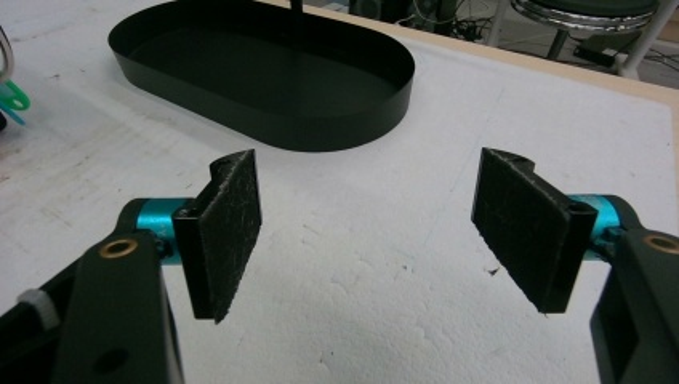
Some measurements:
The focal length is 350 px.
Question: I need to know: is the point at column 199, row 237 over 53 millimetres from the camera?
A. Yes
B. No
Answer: A.

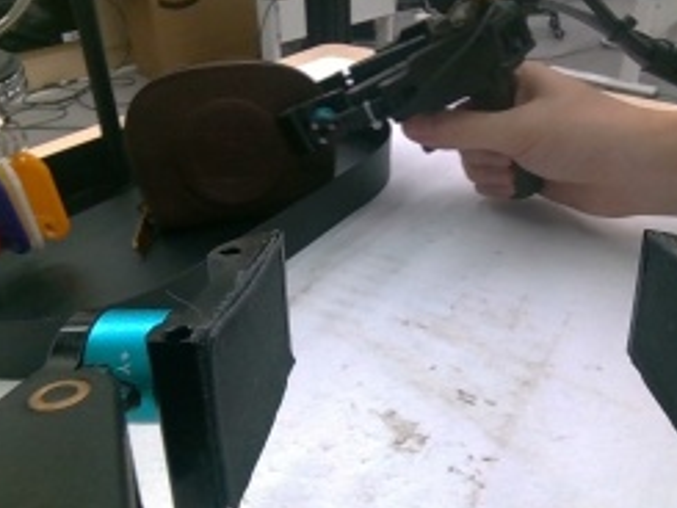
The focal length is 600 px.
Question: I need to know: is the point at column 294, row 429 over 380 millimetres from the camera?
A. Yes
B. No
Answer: B.

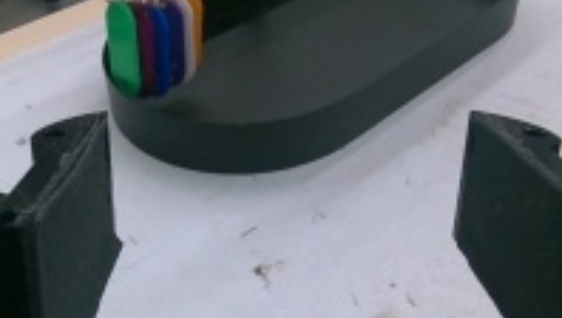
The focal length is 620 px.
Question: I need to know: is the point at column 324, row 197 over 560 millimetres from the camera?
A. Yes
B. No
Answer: B.

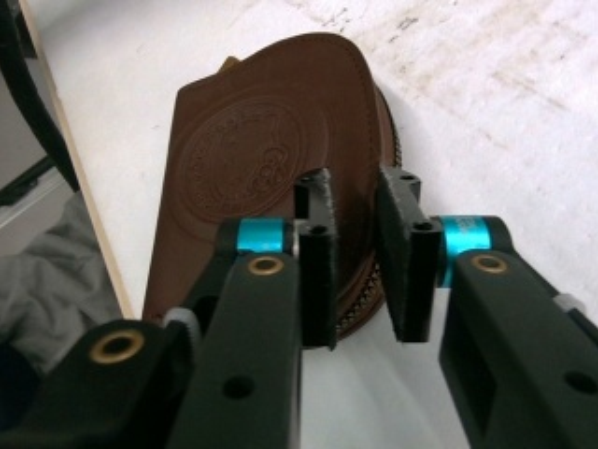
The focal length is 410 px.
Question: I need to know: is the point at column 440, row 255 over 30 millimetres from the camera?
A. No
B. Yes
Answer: B.

